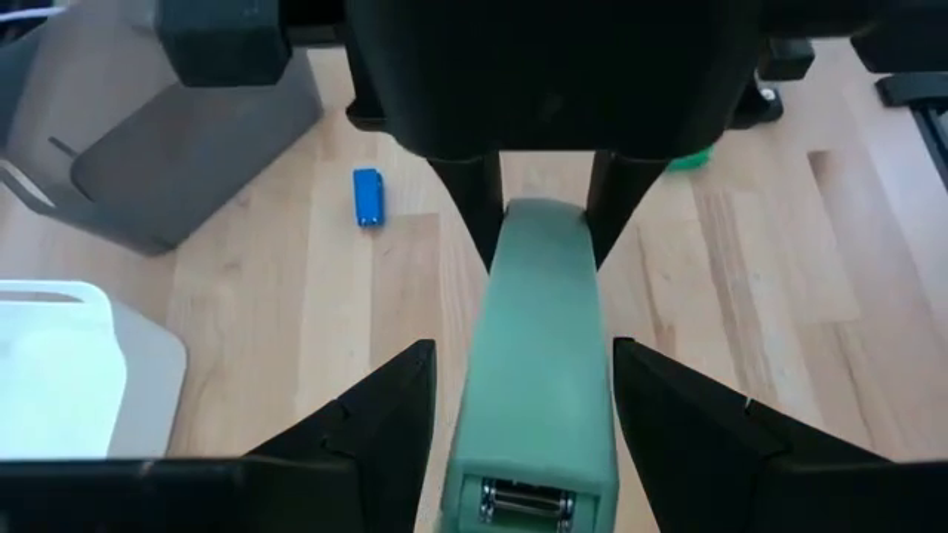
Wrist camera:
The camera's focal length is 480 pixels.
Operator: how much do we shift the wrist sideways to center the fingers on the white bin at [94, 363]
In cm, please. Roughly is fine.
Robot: left: 26 cm
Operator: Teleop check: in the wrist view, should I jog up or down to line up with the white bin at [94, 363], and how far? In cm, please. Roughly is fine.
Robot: down: 11 cm
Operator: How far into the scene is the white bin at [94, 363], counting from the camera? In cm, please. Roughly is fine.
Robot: about 31 cm
